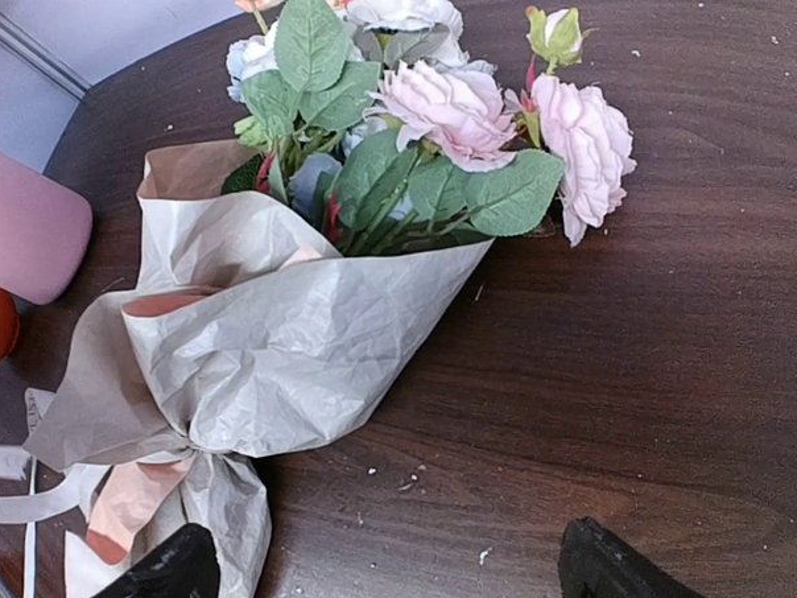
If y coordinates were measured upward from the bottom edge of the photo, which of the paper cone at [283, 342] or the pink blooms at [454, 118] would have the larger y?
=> the pink blooms
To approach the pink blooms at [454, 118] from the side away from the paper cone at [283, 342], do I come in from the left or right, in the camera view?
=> right
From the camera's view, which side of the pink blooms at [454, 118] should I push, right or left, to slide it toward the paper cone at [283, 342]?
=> right
